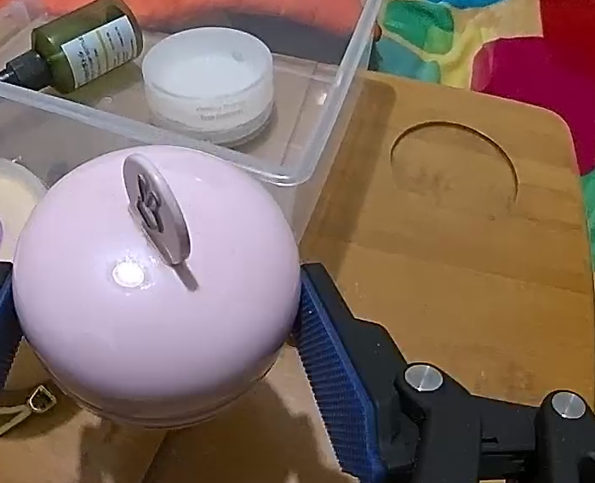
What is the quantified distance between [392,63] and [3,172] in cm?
44.8

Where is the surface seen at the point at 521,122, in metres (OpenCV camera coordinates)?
(0.134, -0.061, 0.283)

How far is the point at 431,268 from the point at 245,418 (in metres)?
0.099

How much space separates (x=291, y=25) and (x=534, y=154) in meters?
0.155

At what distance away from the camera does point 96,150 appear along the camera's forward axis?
0.540ft

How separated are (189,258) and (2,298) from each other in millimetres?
39

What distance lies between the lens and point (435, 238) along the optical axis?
23.3 centimetres

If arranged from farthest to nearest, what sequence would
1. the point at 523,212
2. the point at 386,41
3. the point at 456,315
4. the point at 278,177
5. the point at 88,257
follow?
the point at 386,41 → the point at 523,212 → the point at 456,315 → the point at 278,177 → the point at 88,257

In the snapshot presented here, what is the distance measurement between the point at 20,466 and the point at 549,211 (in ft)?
0.833

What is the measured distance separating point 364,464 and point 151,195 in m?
0.057

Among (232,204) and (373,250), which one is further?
(373,250)

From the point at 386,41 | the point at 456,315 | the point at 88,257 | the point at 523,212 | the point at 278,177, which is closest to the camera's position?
the point at 88,257

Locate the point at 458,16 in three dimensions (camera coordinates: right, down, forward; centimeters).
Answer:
(20.5, -25.1, 56.7)

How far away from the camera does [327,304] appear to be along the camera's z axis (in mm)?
103

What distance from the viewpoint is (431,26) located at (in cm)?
56.4

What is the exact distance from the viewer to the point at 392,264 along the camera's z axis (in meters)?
0.223

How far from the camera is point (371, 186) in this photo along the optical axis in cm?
24.9

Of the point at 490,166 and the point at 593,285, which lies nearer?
the point at 593,285

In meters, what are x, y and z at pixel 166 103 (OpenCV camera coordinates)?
(-0.060, -0.063, 0.230)

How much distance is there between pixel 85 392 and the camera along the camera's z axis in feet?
0.298

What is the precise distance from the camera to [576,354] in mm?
201

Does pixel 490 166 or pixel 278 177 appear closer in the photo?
pixel 278 177

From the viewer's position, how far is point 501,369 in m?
0.197
